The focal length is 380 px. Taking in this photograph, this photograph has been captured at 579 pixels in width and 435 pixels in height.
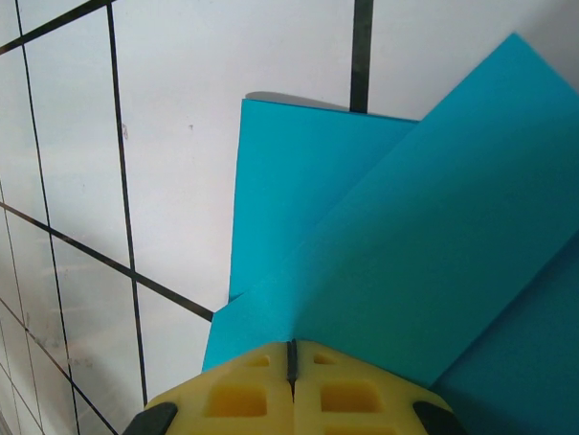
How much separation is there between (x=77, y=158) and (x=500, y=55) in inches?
6.64

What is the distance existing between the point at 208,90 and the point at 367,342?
7.4 centimetres

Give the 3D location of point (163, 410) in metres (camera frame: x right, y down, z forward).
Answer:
(-0.021, 0.032, 0.061)

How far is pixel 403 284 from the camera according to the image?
71 millimetres

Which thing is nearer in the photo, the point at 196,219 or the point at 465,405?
the point at 465,405

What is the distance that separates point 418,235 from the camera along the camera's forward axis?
0.221ft

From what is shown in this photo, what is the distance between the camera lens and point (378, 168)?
7.0 centimetres

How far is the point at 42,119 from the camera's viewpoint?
0.624 feet

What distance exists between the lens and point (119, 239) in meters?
0.153

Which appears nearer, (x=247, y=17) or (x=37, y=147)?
(x=247, y=17)

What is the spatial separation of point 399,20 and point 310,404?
6.7 centimetres

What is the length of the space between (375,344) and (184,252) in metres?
0.070

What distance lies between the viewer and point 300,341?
8.8 cm

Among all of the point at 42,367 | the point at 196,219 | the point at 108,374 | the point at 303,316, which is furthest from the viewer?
the point at 42,367

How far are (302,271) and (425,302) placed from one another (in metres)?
0.029

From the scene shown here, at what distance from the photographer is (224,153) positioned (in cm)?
10.0

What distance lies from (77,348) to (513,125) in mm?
242

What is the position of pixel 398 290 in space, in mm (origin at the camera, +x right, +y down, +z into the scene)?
(21, 14, 72)

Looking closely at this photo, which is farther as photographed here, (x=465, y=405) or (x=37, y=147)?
(x=37, y=147)

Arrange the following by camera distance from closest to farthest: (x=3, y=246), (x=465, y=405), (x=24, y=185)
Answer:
1. (x=465, y=405)
2. (x=24, y=185)
3. (x=3, y=246)

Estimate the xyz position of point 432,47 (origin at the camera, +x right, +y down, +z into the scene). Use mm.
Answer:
(23, -28, 62)

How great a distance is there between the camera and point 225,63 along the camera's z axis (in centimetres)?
9.4

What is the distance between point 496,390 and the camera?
2.52 inches
